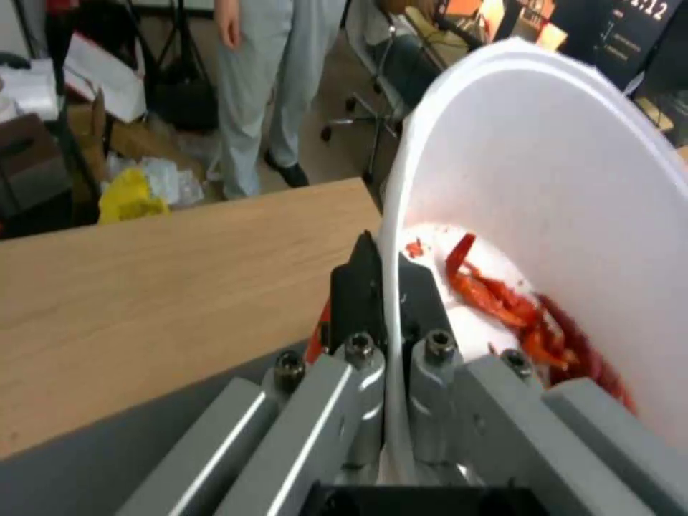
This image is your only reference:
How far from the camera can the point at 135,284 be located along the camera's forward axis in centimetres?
52.9

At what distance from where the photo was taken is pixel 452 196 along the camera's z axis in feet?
0.717

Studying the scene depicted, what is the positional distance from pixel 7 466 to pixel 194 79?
1.875 metres

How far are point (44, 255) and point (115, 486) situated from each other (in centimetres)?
29.4

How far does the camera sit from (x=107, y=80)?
1447 mm

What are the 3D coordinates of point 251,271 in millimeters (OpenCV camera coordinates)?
(-160, 21, 599)

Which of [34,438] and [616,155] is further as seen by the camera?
[34,438]

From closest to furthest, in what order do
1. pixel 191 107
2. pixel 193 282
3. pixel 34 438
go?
1. pixel 34 438
2. pixel 193 282
3. pixel 191 107

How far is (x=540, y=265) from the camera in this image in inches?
8.98

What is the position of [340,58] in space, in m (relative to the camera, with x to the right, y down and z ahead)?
(-0.025, -1.146, 2.702)

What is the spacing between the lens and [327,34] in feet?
4.352

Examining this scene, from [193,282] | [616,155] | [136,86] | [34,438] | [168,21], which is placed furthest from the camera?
[168,21]

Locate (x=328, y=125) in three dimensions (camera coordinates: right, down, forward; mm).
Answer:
(-95, -600, 2138)

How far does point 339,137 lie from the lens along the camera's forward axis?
2.200m

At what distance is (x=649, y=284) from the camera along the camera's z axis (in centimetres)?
19.0

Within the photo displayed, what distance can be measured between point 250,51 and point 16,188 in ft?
2.331

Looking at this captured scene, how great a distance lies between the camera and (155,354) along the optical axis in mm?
486

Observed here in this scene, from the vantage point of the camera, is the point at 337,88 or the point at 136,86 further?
the point at 337,88

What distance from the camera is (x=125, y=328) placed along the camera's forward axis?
49.3 cm

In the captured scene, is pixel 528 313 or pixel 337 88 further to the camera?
pixel 337 88

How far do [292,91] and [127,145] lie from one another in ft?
2.385

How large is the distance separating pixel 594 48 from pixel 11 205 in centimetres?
157.2

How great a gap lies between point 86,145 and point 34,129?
0.582 metres
